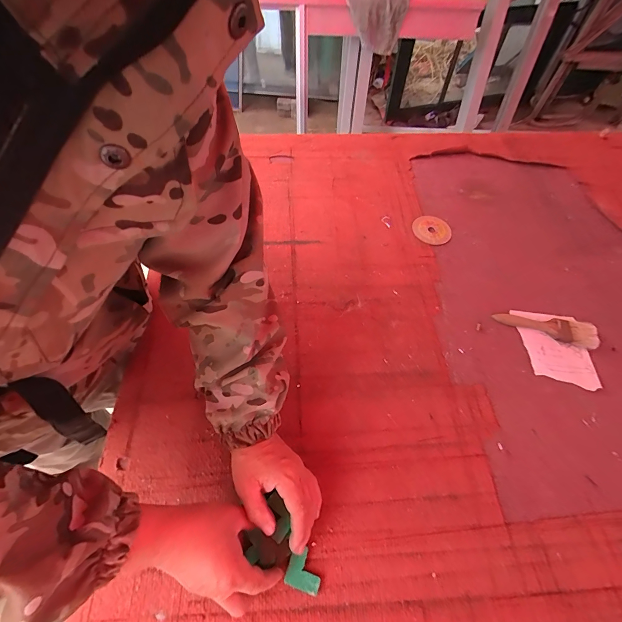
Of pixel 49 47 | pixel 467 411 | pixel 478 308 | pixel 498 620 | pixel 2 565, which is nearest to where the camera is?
pixel 49 47

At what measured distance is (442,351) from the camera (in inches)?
21.73

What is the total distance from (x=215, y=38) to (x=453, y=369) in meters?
0.527

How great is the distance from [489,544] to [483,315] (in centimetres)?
34.6

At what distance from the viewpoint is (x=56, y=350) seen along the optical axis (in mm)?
256

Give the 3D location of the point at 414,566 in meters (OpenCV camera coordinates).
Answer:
(0.125, 0.309, 0.396)

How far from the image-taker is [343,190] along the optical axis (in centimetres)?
76.6

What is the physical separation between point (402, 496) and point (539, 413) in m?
0.249

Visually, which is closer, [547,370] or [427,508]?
[427,508]

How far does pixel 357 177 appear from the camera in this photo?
794 millimetres

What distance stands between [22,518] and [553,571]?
1.798ft

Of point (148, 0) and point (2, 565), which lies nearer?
point (148, 0)

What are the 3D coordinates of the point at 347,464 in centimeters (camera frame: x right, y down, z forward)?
(5.0, 21.4, 45.6)

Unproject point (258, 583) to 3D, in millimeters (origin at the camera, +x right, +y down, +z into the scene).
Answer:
(-55, 284, 343)

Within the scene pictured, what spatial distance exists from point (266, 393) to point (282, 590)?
0.764ft

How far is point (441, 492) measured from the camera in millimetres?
439

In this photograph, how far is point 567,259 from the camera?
0.641 meters

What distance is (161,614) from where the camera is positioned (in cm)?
37.0

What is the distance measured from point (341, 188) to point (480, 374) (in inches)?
19.81

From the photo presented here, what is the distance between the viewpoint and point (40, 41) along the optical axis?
0.126 m

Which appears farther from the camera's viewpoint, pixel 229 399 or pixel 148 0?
pixel 229 399

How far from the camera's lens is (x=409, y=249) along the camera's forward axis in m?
0.680

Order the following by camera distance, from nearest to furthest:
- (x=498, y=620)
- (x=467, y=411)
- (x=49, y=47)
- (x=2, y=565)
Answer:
(x=49, y=47)
(x=2, y=565)
(x=498, y=620)
(x=467, y=411)
